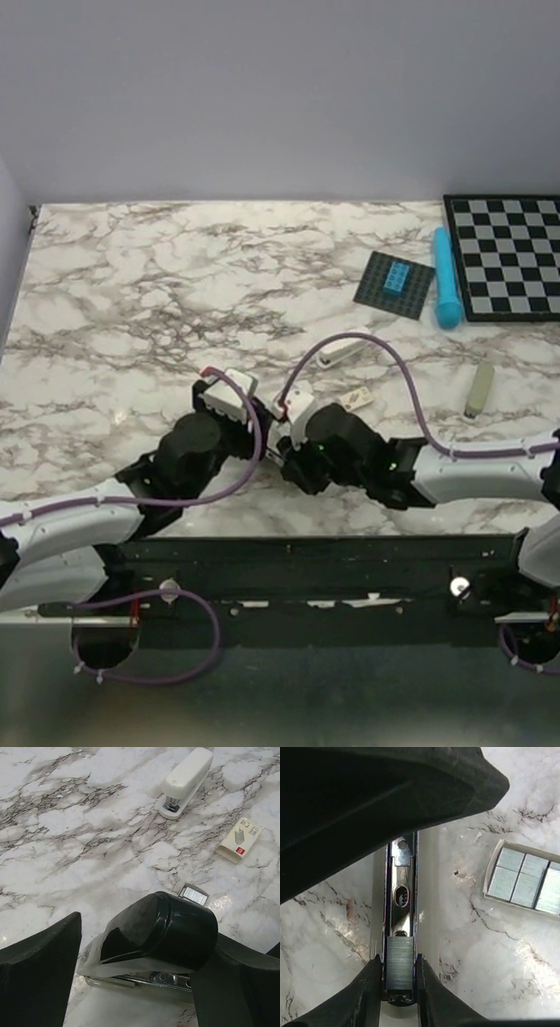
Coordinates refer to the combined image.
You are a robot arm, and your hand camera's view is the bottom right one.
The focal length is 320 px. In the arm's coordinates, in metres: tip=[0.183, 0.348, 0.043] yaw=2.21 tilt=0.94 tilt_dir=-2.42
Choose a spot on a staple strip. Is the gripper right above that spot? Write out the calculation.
Staple strip: pixel (400, 957)
Spot straight below the gripper: (398, 968)
Gap right in the image ≈ 0.002 m
Gap up in the image ≈ 0.006 m
Image right, in the arm's axes = (cos(yaw), sin(yaw)) = (cos(2.21), sin(2.21)) = (-0.597, 0.803)
Image up, in the arm's axes = (-sin(yaw), cos(yaw)) = (-0.803, -0.597)
Move = gap right × image right + gap up × image up = 0.002 × (-0.597, 0.803) + 0.006 × (-0.803, -0.597) = (-0.006, -0.002) m
Target = tip + move = (0.183, 0.348) + (-0.006, -0.002) = (0.177, 0.346) m
Distance to move = √((-0.006)² + (-0.002)²) = 0.006 m
Lined up (within 0.02 m)? 0.006 < 0.02, so yes
